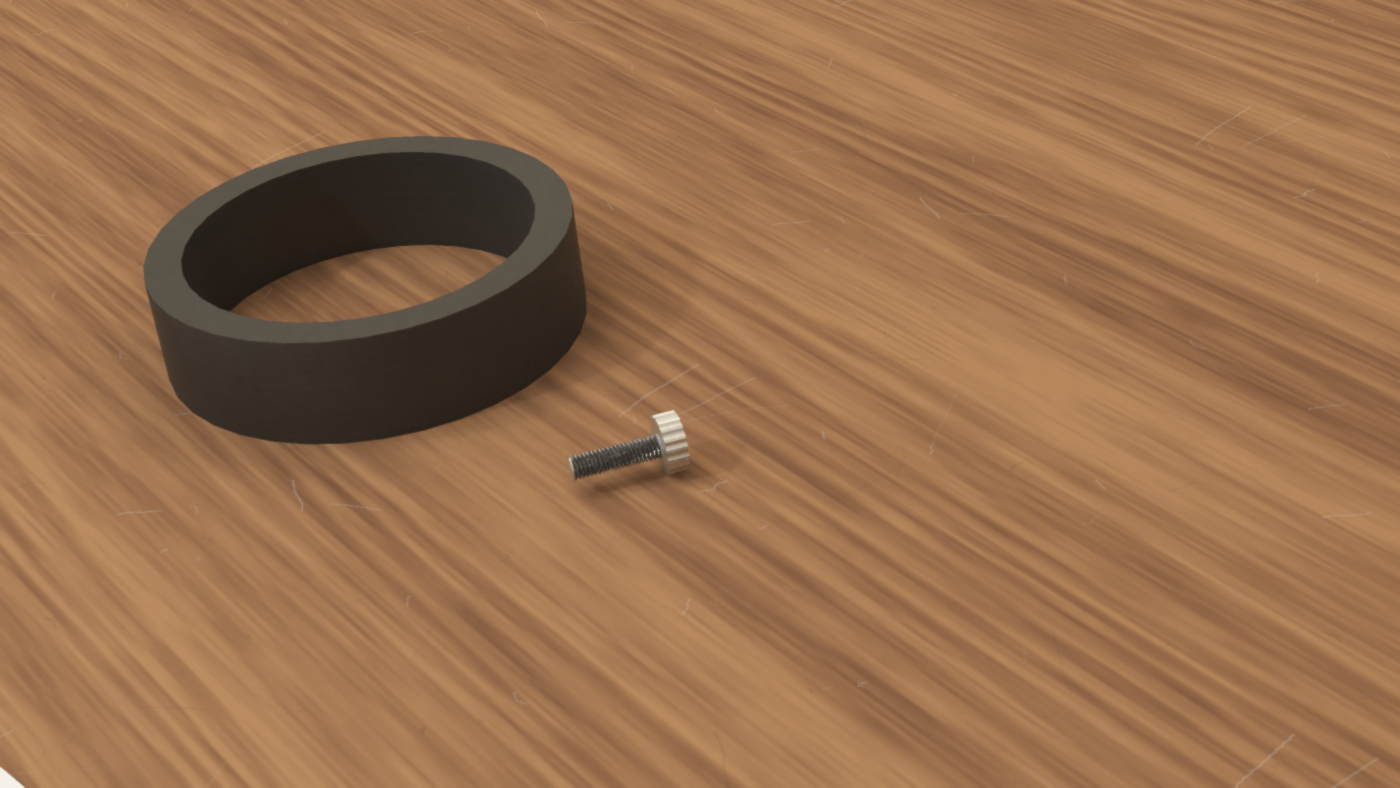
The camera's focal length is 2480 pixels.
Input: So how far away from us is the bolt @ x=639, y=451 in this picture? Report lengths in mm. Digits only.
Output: 476
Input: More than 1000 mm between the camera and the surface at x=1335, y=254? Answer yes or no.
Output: no
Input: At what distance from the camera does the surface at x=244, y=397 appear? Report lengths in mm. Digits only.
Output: 504
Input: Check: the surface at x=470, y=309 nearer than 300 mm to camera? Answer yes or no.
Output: no
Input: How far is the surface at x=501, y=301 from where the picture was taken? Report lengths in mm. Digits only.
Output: 502
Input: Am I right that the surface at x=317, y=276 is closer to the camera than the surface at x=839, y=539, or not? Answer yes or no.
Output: no
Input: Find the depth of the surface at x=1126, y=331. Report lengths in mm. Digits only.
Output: 508
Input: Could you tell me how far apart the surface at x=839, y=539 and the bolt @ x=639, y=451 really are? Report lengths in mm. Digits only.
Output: 45
